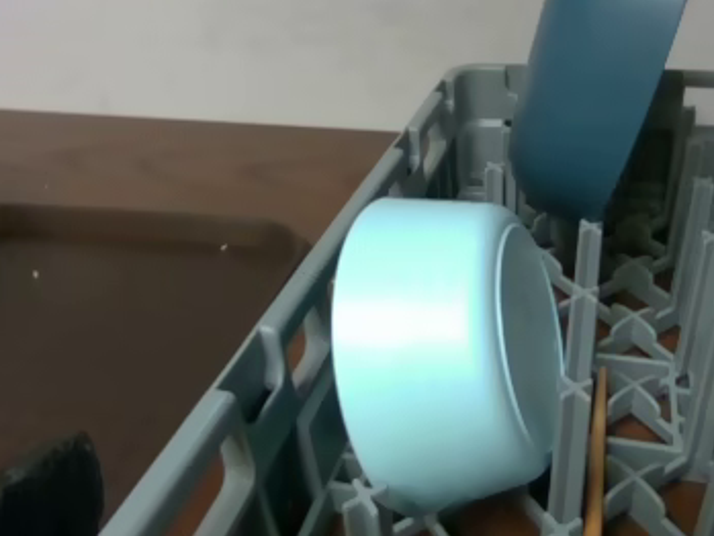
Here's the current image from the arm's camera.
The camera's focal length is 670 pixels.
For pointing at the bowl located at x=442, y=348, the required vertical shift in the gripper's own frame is down.
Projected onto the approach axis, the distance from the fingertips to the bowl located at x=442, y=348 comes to 9.8 cm.
